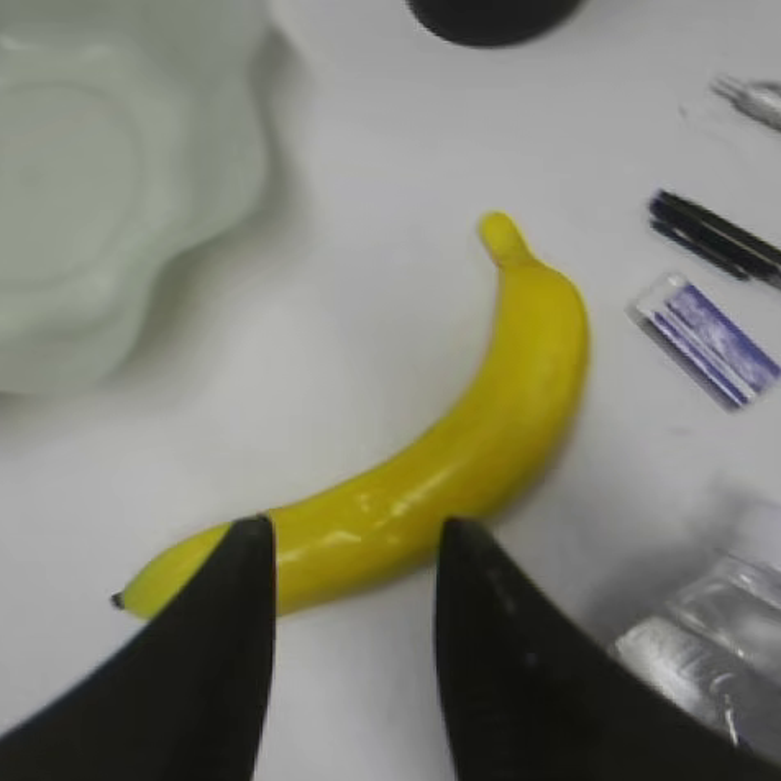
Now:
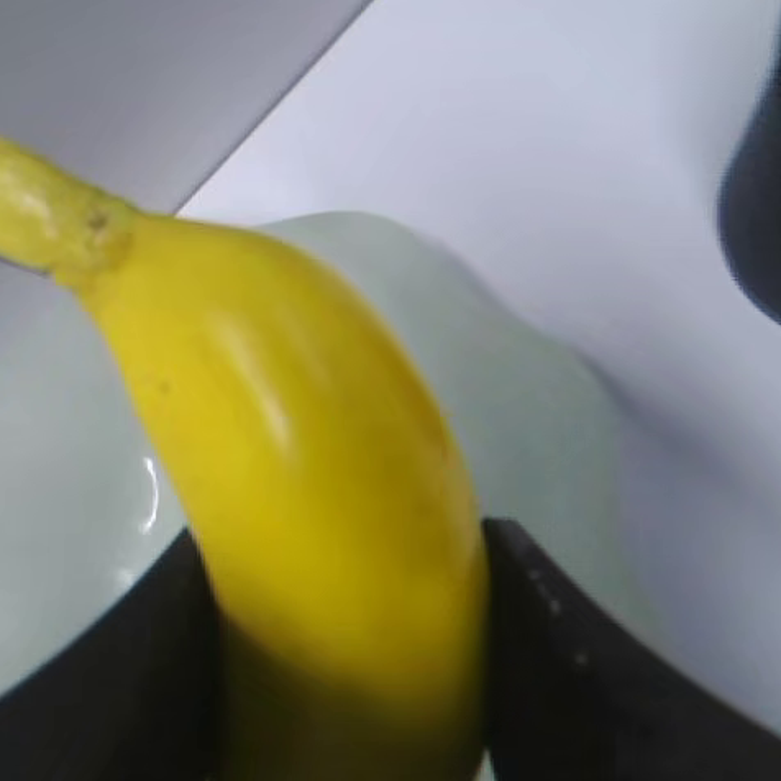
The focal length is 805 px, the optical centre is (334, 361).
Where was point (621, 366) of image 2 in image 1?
[303, 28]
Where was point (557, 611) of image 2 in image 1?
on the gripper
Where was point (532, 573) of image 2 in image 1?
on the gripper
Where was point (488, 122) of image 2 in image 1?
out of view
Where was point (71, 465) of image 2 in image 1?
out of view
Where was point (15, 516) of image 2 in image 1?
out of view
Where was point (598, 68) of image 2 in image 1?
out of view
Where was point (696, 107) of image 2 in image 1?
out of view
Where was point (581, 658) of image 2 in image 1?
on the gripper
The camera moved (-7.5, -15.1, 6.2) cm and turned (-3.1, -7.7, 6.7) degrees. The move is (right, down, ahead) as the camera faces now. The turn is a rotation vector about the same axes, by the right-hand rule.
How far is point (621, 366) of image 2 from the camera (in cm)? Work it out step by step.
Same point in image 1: (303, 28)
Lens distortion: small
Without the rotation = (303, 28) rotated by (3.1, 7.7, -6.7) degrees = (369, -25)
Parallax in y = -25 − 366 = -391 px
Pixels from centre = -25 − 361 = -386 px
Depth = (focal length × move down − pixels from centre × move ahead) ÷ parallax = (805 × (-15.1) − (-386) × 6.2) ÷ (-391) = (-12155.5 − (-2393.2)) ÷ (-391) = -9762.3 ÷ (-391) = 25.0 cm
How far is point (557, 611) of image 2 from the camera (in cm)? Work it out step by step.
Same point in image 1: it moves with the camera, so can't triangulate
Depth ≈ 9.0 cm
